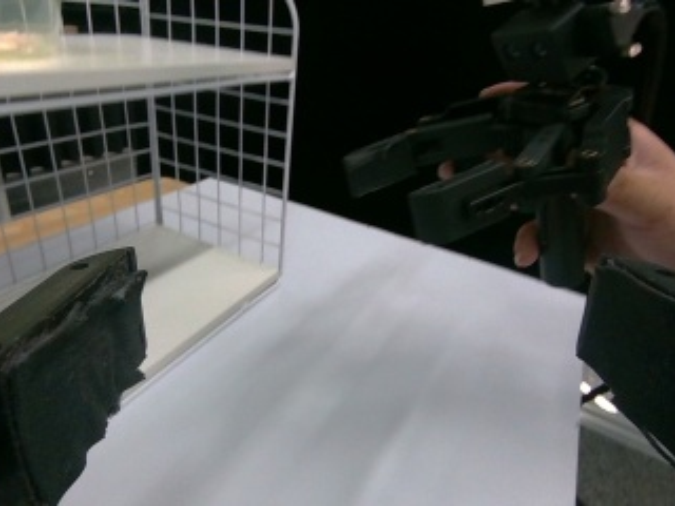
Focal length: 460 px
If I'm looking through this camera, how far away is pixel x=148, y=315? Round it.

14 inches.

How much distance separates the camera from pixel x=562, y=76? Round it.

It's roughly 9 inches from the lens.

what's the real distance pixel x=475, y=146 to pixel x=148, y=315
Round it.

They're about 10 inches apart.

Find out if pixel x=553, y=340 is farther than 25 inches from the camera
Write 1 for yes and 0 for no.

0

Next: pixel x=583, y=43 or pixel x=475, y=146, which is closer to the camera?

Pixel x=583, y=43 is in front.

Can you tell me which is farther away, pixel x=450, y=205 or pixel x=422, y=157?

Probably pixel x=422, y=157.

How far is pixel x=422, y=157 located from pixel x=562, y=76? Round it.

About 3 inches apart.

